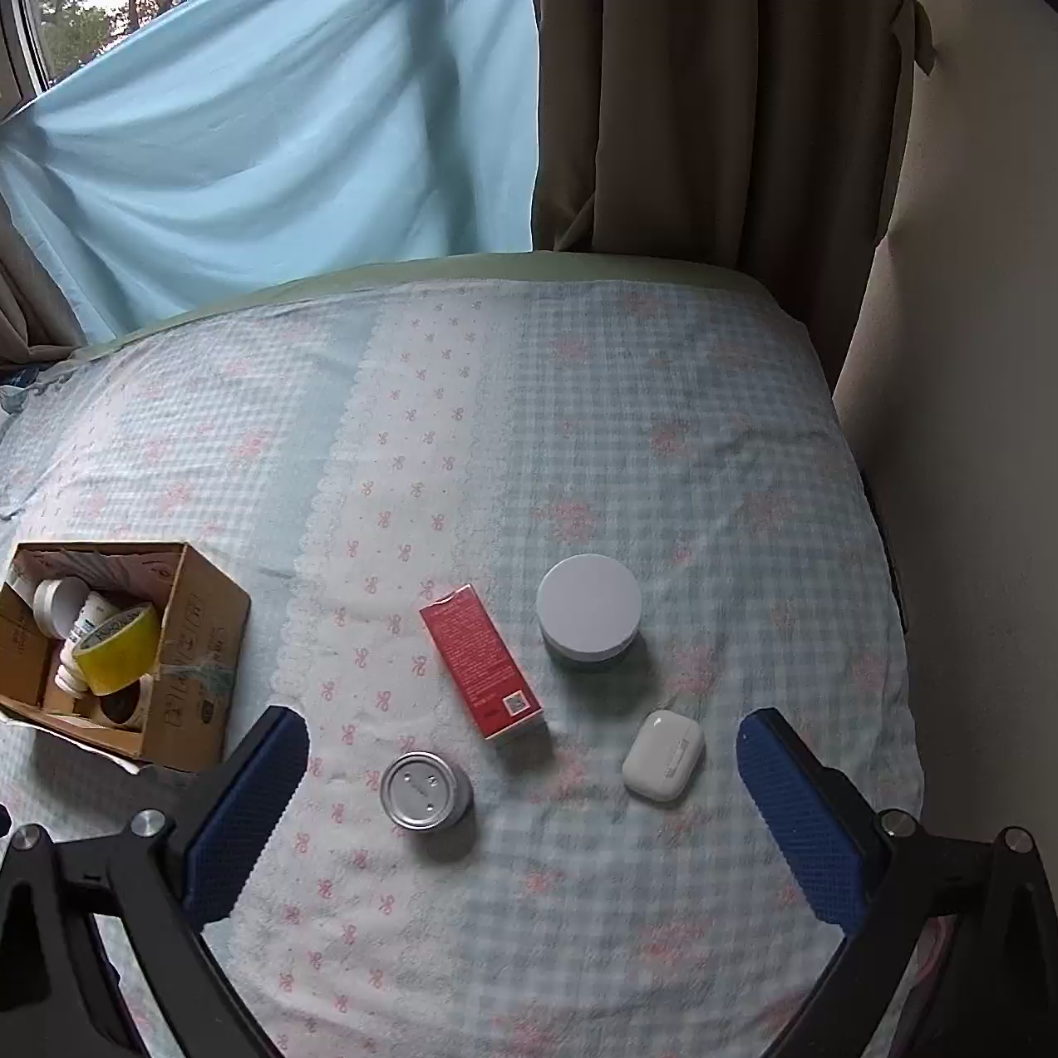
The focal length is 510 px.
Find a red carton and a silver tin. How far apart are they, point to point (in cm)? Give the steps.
Red carton: at (481, 661), depth ≈ 32.7 cm
Silver tin: at (423, 790), depth ≈ 29.5 cm
Gap in the image plane ≈ 8.7 cm
Depth gap = 32.7 - 29.5 = 3.2 cm
Total distance = √(gap in the image plane² + depth gap²) = √(8.7² + 3.2²) = 9.3 cm
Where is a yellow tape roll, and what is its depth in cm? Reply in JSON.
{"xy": [115, 653], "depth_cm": 31.7}
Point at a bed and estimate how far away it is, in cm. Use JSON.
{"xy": [519, 416], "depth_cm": 46.4}
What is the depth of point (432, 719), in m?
0.35
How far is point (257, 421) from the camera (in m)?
0.51
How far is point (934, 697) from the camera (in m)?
0.41
